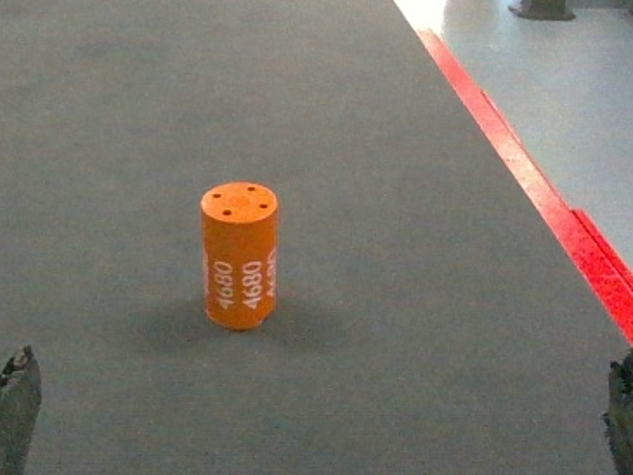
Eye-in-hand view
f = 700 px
Which way must you shift to be aligned with the orange cap: left or right?
Answer:
left
How far in the gripper's pointing direction does the orange cap lie beyond the fingertips?
Answer:
about 26.7 cm
